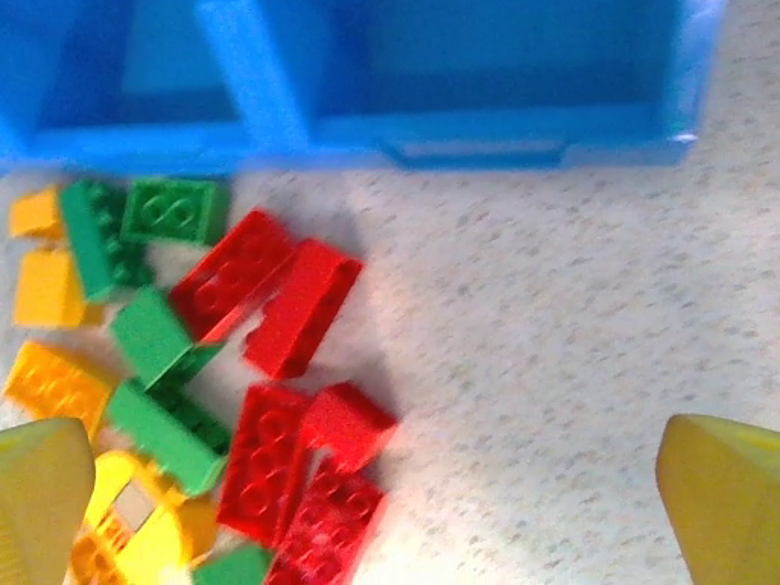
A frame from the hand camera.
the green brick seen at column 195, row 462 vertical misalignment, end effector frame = down by 138 mm
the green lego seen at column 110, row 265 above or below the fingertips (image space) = above
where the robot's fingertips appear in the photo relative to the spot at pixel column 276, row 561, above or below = above
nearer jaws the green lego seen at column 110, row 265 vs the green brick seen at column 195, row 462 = the green brick
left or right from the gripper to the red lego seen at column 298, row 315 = left
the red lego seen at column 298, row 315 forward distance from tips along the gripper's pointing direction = 146 mm
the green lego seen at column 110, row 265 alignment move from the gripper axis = left by 130 mm, down by 77 mm
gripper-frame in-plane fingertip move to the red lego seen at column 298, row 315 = left by 30 mm, down by 76 mm
